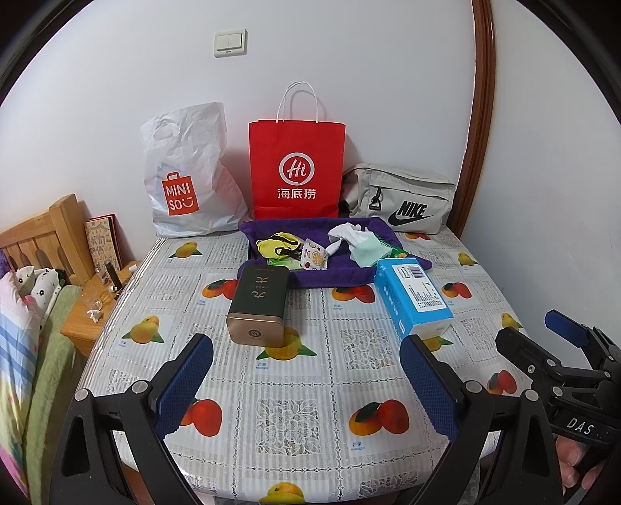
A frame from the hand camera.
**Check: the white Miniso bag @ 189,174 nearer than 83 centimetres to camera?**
Yep.

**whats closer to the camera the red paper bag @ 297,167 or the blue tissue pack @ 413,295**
blue tissue pack

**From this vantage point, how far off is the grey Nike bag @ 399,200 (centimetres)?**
59.3

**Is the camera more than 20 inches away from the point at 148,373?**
Nope.

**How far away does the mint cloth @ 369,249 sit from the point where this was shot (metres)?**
0.469

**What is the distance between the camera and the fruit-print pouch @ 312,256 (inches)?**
18.4

